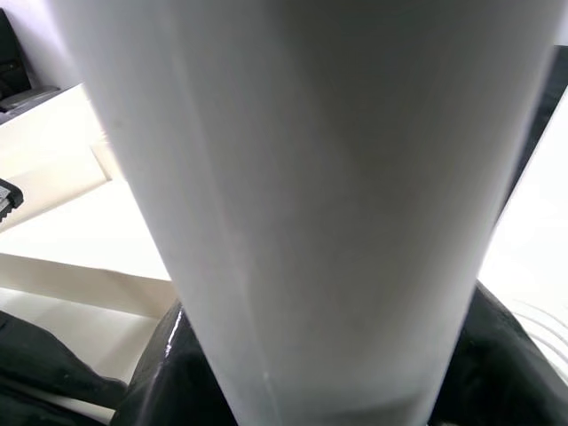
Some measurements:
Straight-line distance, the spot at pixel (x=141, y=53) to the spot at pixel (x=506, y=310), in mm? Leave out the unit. 71
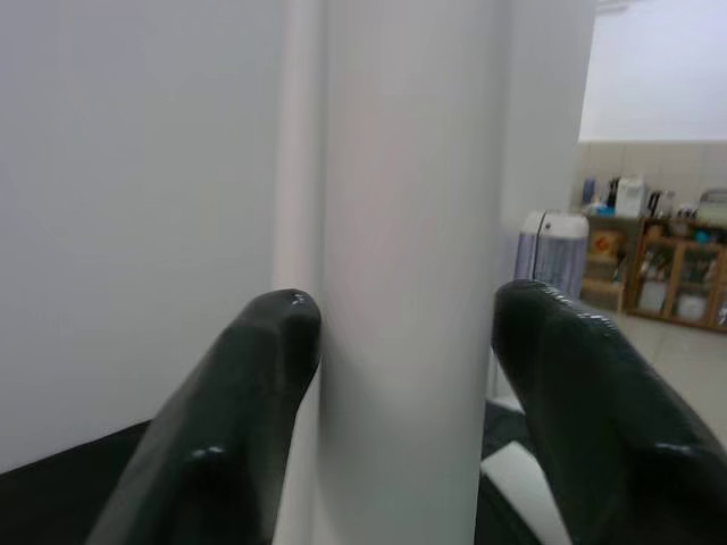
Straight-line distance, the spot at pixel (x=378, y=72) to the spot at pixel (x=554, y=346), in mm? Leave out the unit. 57
